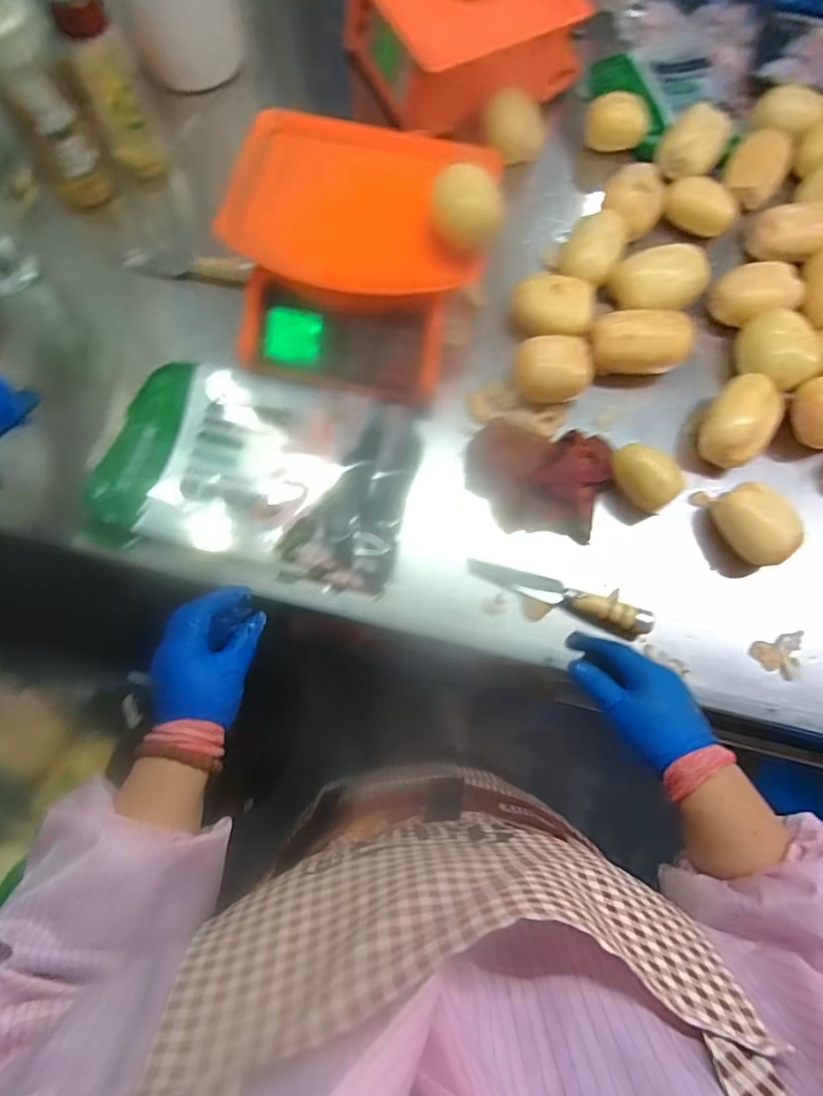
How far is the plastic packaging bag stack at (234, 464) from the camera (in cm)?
62.2
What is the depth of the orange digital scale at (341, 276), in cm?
62.5
